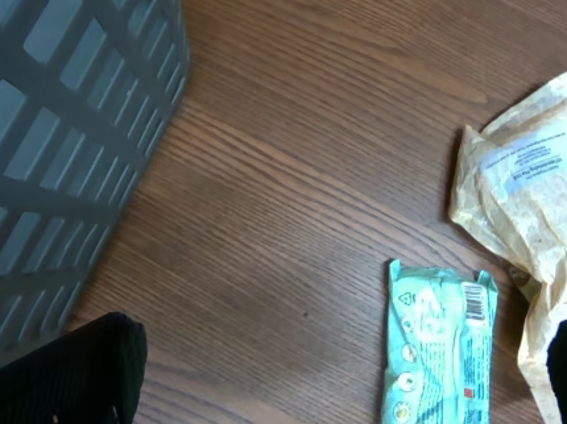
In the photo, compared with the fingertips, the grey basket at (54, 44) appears higher.
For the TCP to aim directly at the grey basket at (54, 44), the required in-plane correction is 0.093 m left and 0.054 m up.
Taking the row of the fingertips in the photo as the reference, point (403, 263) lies above it.
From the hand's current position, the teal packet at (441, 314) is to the right.
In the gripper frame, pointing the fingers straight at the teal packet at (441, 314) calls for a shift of 0.069 m right and 0.135 m down.
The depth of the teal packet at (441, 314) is 0.295 m.
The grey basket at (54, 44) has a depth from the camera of 0.138 m.
